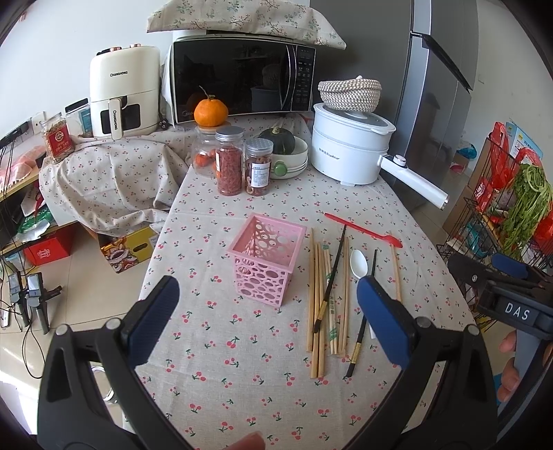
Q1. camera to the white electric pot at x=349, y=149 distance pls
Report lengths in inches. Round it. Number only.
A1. 18

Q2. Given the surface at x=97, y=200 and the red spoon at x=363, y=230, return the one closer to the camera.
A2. red spoon at x=363, y=230

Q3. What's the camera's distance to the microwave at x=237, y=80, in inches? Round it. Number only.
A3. 20

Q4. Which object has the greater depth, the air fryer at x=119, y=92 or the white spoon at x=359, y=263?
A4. air fryer

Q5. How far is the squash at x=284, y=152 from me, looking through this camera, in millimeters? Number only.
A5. 507

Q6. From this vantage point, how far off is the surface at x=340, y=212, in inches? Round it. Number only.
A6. 18

